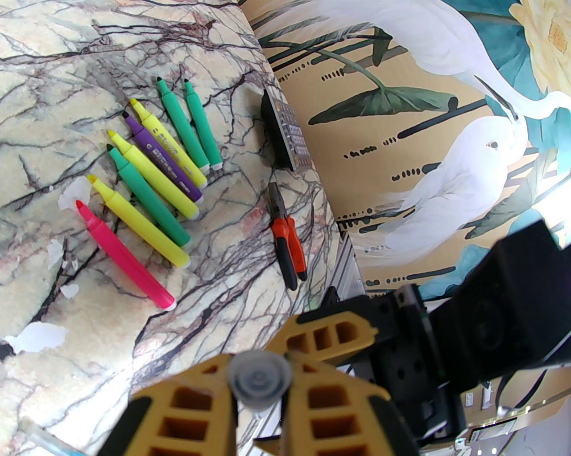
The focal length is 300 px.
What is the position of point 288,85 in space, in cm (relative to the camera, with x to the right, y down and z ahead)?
(6.9, -31.2, 64.7)

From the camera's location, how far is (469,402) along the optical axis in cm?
195.0

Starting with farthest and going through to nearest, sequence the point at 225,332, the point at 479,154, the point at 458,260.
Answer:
the point at 458,260, the point at 479,154, the point at 225,332

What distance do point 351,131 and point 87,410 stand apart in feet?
2.25

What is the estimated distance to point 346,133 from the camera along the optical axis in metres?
0.65

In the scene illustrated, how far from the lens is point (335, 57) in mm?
577

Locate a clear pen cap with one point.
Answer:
[259, 378]

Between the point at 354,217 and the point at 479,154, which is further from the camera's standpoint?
the point at 354,217

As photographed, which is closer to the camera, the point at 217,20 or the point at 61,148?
the point at 61,148

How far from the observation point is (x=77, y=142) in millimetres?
208

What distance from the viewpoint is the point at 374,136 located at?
2.041 ft

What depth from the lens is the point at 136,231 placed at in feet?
0.78

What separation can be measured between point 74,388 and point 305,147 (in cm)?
55.5

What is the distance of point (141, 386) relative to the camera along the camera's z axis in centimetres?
20.5

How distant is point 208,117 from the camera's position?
365mm

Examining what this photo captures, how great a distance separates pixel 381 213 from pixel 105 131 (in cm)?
63.9

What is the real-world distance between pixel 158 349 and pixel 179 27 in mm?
408

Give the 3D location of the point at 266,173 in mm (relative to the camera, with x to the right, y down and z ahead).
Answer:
(12, -70, 460)
